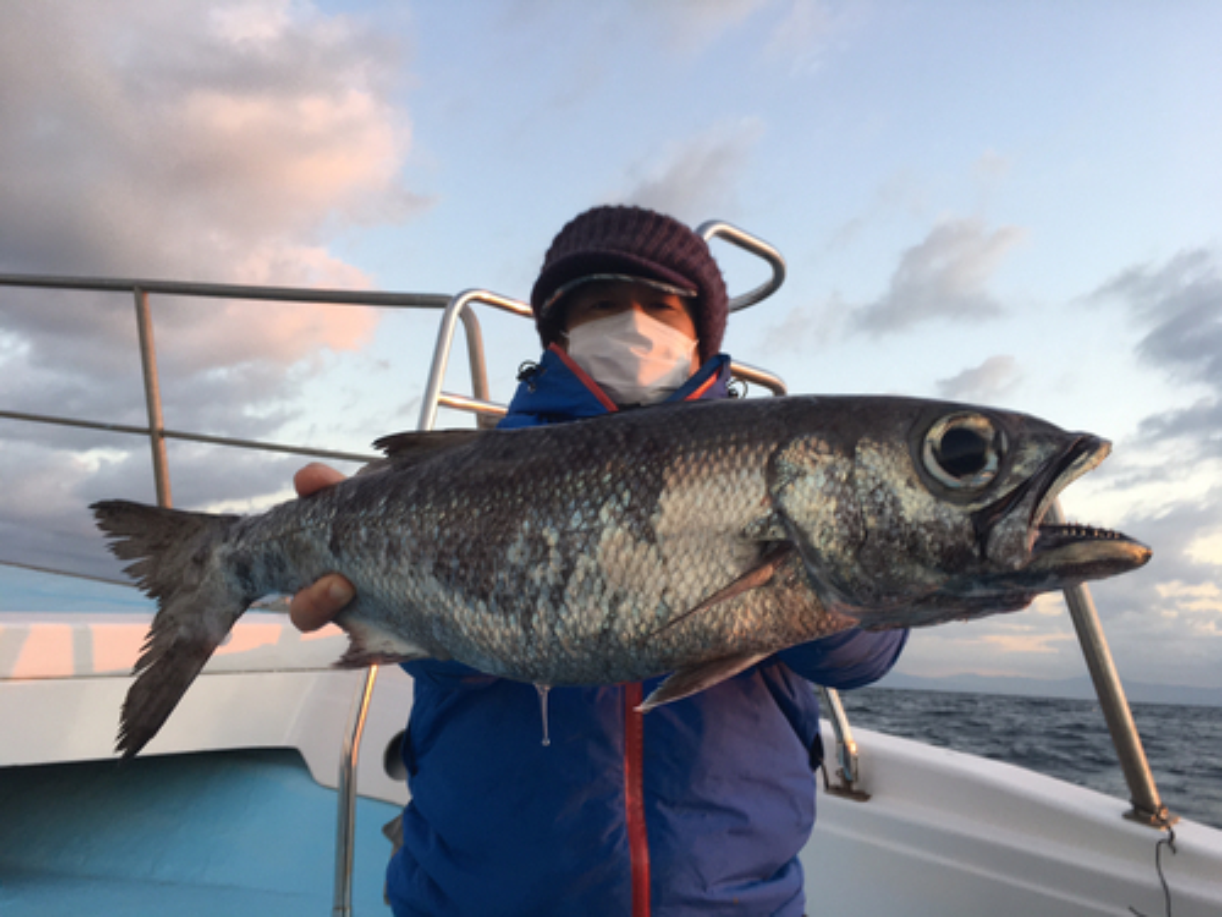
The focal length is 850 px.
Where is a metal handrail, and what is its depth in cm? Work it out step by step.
Location: (1115, 703)
Edge pixels: (1049, 507), (1157, 827)
Size in the image = sqrt((1157 - 1049)**2 + (827 - 507)**2) = 338 px
Actual size ~ 42.3 cm
Distance from the camera = focal length * actual size / size in the image = 850 * 42.3 / 338 = 106.4 cm
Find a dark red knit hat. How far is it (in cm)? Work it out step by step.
Location: (631, 257)
Edge pixels: (543, 257), (724, 282)
Size in the image = sqrt((724 - 543)**2 + (282 - 257)**2) = 183 px
Actual size ~ 22.9 cm
Distance from the camera = focal length * actual size / size in the image = 850 * 22.9 / 183 = 106.4 cm
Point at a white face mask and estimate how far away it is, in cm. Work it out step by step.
Location: (634, 355)
Edge pixels: (570, 341), (690, 370)
Size in the image = sqrt((690 - 570)**2 + (370 - 341)**2) = 123 px
Actual size ~ 14.8 cm
Distance from the camera = focal length * actual size / size in the image = 850 * 14.8 / 123 = 102.3 cm
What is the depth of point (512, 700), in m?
0.834
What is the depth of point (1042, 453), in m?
0.607
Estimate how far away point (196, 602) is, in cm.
89.3
